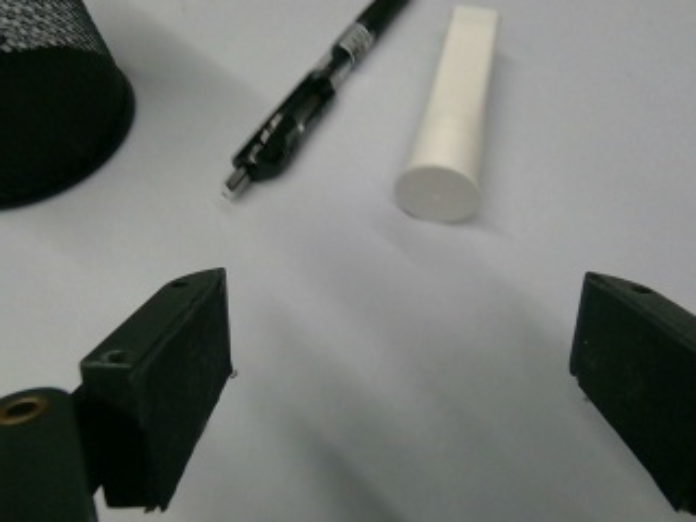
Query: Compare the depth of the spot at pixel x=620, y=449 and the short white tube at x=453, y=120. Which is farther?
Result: The short white tube at x=453, y=120, I'd say.
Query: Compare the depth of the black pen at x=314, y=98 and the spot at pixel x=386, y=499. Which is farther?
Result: The black pen at x=314, y=98, I'd say.
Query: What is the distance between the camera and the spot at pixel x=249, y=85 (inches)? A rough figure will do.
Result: 8 inches or so.
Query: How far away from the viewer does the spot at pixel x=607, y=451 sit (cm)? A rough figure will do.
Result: About 12 centimeters from the camera.
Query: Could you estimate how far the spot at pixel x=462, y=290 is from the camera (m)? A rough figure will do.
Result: It's roughly 0.14 meters from the lens.
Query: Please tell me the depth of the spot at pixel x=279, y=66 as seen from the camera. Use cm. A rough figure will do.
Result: Approximately 20 centimeters.
